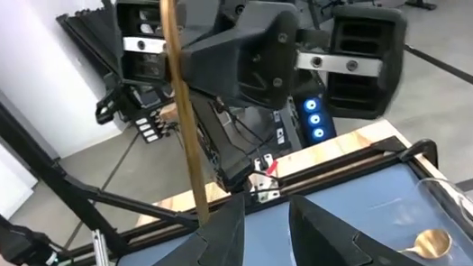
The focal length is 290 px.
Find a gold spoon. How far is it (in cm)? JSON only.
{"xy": [432, 247], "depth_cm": 44.5}
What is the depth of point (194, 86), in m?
0.134
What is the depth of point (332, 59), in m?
0.170
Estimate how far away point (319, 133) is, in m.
2.142
